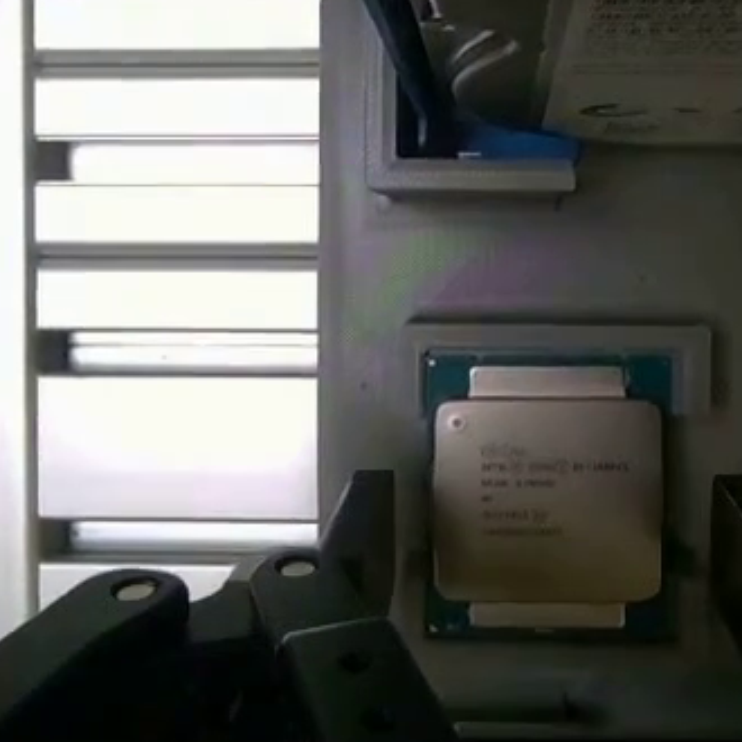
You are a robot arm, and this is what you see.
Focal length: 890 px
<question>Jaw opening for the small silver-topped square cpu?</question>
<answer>Probably around 1.7 inches.</answer>
